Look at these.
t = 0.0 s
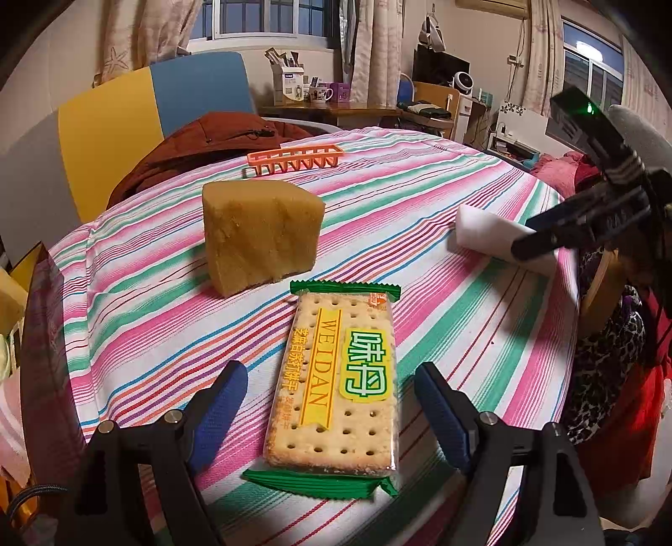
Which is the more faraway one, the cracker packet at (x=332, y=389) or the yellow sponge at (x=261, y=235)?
The yellow sponge
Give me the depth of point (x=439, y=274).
0.177 m
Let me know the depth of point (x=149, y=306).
0.149 m
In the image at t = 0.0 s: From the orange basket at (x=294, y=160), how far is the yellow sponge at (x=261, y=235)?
0.235 m
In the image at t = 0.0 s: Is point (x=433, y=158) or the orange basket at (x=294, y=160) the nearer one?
The orange basket at (x=294, y=160)
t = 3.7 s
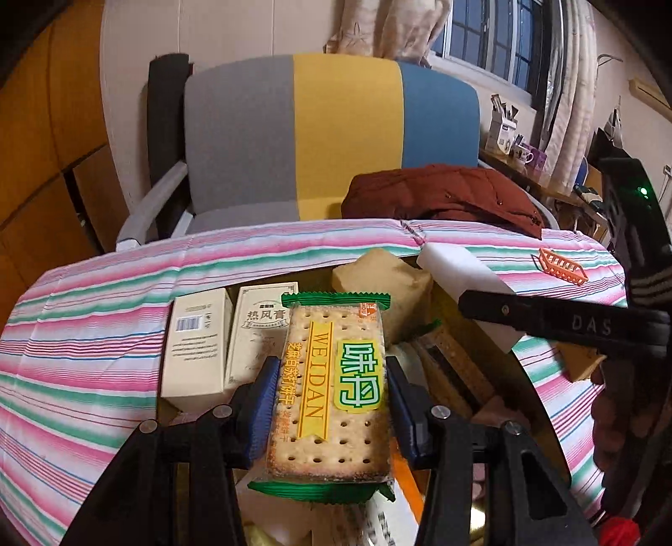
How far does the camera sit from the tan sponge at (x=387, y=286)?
0.179 m
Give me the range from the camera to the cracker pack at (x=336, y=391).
0.101 m
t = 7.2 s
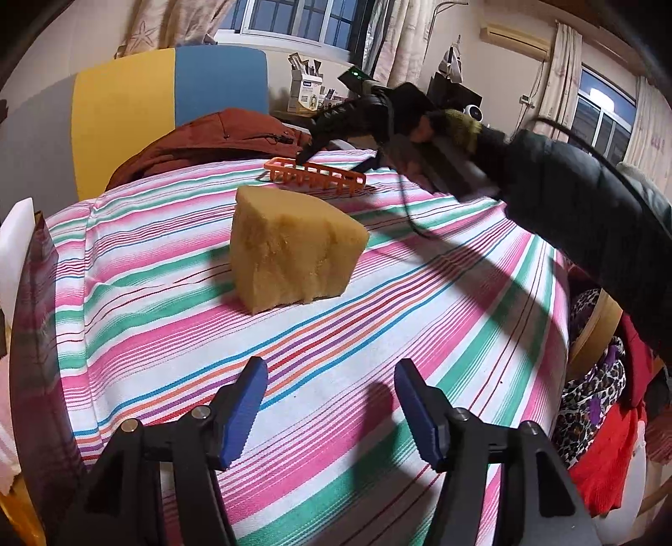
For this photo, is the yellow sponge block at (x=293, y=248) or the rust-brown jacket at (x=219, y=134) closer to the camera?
The yellow sponge block
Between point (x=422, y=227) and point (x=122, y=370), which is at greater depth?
Point (x=422, y=227)
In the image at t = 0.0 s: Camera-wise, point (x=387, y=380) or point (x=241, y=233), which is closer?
Point (x=387, y=380)
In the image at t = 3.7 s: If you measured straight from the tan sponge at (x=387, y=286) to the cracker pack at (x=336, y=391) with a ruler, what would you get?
0.097 m
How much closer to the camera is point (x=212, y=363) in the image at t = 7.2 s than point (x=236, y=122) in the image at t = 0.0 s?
0.276 m
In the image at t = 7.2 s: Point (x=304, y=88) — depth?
0.950 m
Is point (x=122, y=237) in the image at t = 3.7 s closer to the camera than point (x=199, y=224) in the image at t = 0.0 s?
No
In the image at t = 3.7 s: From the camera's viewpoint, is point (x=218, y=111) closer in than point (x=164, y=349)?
No
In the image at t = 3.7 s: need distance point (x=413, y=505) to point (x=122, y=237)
0.617 m
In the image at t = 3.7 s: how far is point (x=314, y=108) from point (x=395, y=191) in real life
0.439 m
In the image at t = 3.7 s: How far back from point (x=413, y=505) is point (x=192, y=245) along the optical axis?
0.234 m
